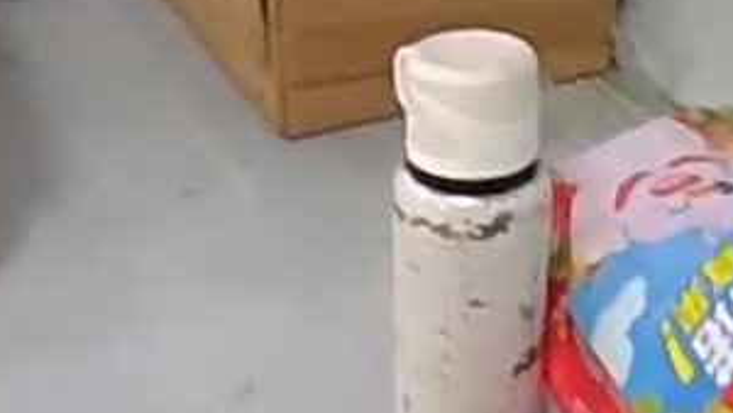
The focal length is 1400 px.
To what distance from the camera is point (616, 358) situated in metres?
0.657

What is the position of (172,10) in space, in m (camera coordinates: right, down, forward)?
(-0.169, -0.170, 1.243)

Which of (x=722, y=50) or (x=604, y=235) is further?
(x=722, y=50)

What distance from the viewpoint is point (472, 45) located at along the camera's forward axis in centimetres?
64.9

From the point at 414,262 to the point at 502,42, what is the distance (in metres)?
0.111

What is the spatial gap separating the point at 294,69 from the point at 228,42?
8.9cm

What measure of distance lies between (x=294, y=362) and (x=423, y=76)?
0.835 ft

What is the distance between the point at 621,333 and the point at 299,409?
8.21 inches

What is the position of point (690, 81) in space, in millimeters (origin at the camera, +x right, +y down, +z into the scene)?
(242, -93, 1037)

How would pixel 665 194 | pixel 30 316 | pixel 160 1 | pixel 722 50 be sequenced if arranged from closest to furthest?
1. pixel 665 194
2. pixel 30 316
3. pixel 722 50
4. pixel 160 1

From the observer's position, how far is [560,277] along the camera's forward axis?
73.8 centimetres

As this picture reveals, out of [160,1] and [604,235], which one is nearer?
[604,235]

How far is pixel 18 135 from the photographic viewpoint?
1147mm

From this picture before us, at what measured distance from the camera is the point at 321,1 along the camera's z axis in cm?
104.1

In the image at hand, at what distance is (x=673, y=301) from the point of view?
644mm

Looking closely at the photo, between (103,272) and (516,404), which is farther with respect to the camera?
(103,272)

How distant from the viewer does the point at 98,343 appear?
0.833 m

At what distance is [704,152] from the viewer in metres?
0.713

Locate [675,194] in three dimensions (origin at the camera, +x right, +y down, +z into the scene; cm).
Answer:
(15.4, -0.6, 68.9)

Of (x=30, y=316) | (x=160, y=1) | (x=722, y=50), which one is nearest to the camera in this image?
(x=30, y=316)

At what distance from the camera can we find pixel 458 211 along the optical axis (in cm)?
64.6

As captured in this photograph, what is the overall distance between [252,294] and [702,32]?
38.4 cm

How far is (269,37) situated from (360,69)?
7.0 cm
